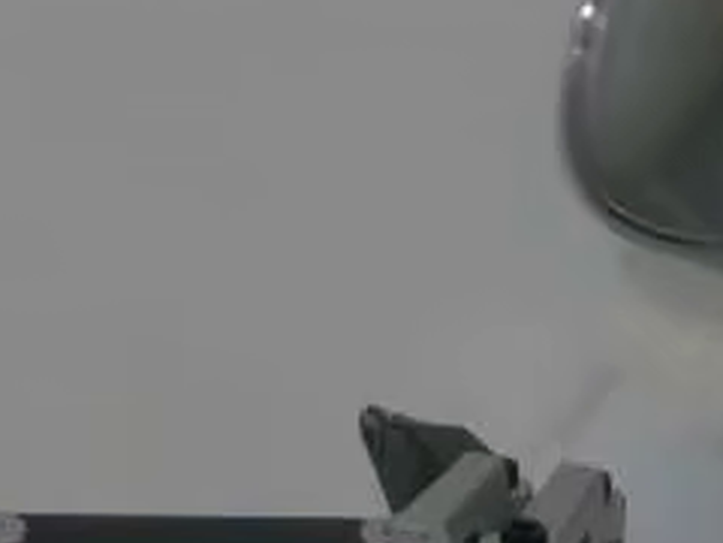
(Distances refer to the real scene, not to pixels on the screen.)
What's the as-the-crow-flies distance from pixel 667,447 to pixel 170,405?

27.9 cm

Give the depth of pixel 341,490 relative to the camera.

65.5 cm

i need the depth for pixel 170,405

62.2 cm

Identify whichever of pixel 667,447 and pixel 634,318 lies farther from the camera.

pixel 667,447

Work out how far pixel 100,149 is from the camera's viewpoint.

57.8 cm

